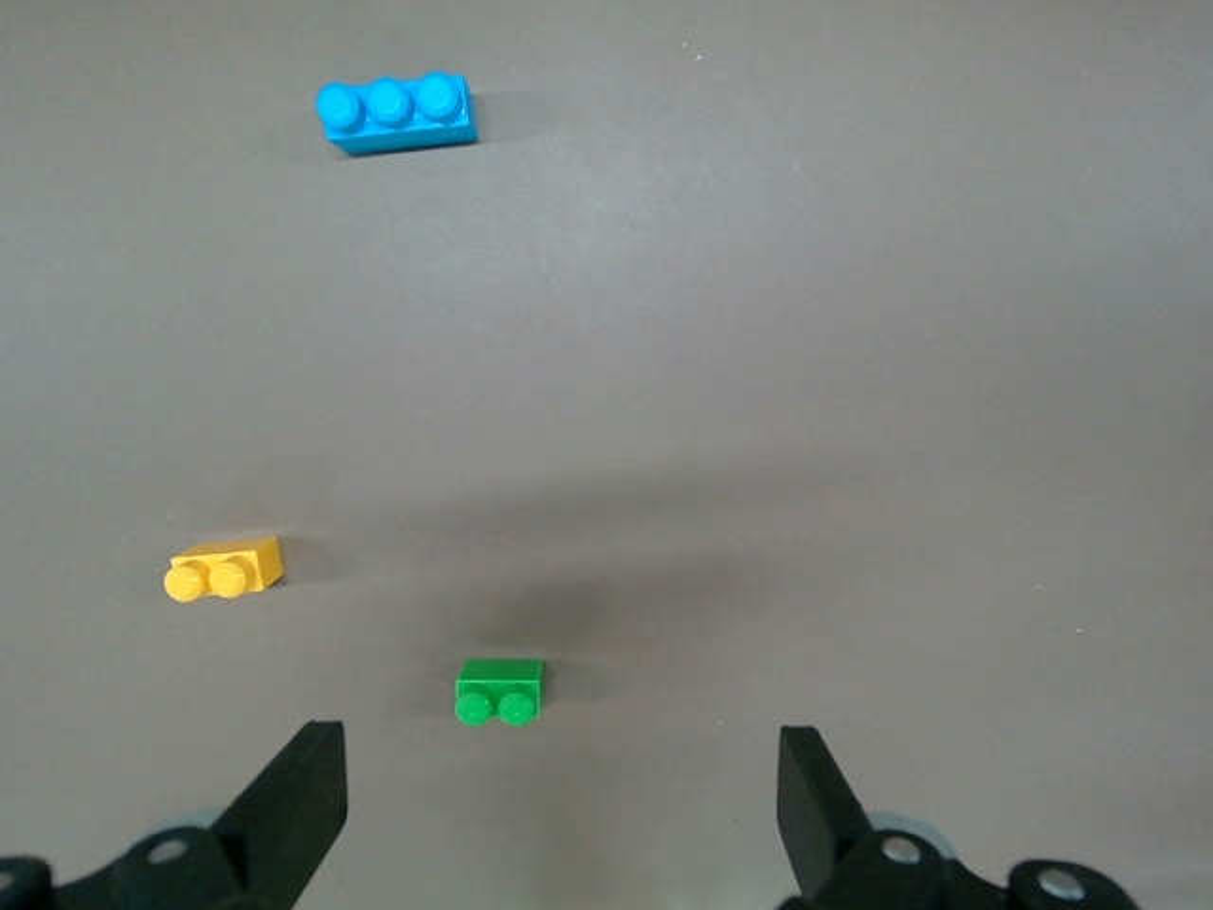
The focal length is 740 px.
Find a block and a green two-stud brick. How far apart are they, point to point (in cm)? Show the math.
Block: pixel (389, 114), depth ≈ 46.3 cm
Green two-stud brick: pixel (489, 687), depth ≈ 54.6 cm
Gap across the image ≈ 39.1 cm
Depth gap = 54.6 - 46.3 = 8.3 cm
Straight-line distance = √(gap across the image² + depth gap²) = √(39.1² + 8.3²) = 40.0 cm
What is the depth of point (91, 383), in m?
0.536
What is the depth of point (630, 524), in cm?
56.8
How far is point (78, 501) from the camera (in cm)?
55.1
